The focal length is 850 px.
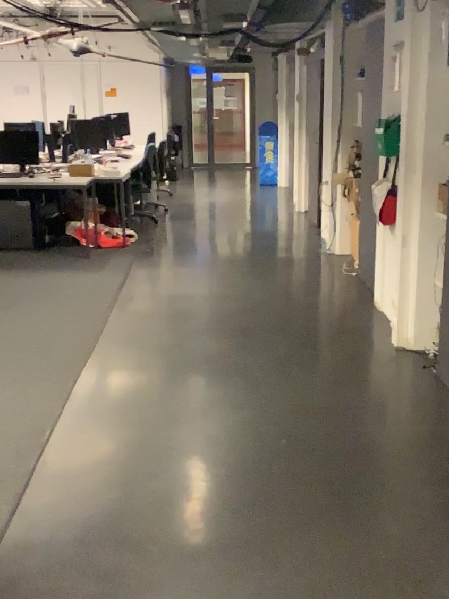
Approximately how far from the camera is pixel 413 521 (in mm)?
3065

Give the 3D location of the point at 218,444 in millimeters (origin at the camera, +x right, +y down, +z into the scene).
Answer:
(-26, 655, 3792)

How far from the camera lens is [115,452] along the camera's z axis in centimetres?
372

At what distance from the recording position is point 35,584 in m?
2.71

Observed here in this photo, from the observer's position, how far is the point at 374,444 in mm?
3759

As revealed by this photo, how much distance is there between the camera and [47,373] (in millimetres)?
4768

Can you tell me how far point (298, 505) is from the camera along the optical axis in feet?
10.6

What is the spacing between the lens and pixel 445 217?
450 cm

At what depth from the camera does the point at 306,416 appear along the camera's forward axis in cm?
410

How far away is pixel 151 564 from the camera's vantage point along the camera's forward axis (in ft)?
9.27
